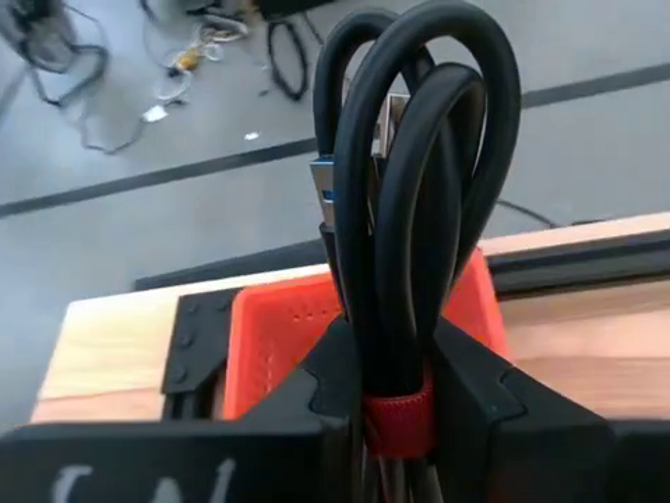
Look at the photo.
What's the distance from my viewpoint to the orange basket at pixel <268, 343>, in cm? -> The picture puts the orange basket at pixel <268, 343> at a depth of 22 centimetres.
How far is it from the orange basket at pixel <268, 343> over to pixel <56, 248>, in cm? -> From the orange basket at pixel <268, 343> to pixel <56, 248> it is 187 centimetres.
Pixel <352, 474> nearer to the lens than pixel <659, 118>? -> yep
camera to pixel <524, 221> longer than camera to pixel <35, 71>? -> nope
How far away from the viewer does pixel <524, 48> sit, in cm? -> The estimated depth of pixel <524, 48> from the camera is 157 centimetres.
Identify whichever of pixel <49, 31> and pixel <56, 248> lies farther from the camera. -> Between pixel <49, 31> and pixel <56, 248>, the object deeper in the scene is pixel <49, 31>.
Kindly provide the distance between pixel <524, 221> and pixel <352, 474>. Give it in cm. -> The distance of pixel <524, 221> from pixel <352, 474> is about 129 centimetres.
